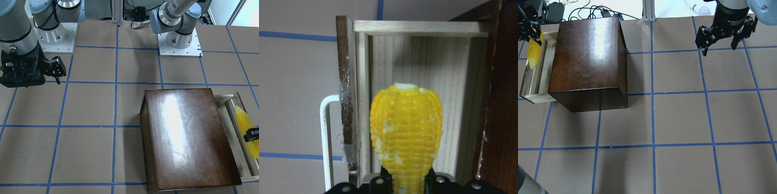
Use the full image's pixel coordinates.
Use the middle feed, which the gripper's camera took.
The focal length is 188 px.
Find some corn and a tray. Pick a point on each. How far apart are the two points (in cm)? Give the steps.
Corn: pixel (405, 133), depth ≈ 11.3 cm
Tray: pixel (452, 81), depth ≈ 24.3 cm
Difference in the image plane ≈ 8.4 cm
Depth difference = 24.3 − 11.3 = 13.0 cm
Distance = √(difference in the image plane² + depth difference²) = √(8.4² + 13.0²) = 15.5 cm
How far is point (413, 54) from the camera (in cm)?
23.4
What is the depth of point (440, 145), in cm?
26.3
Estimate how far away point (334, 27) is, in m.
0.337
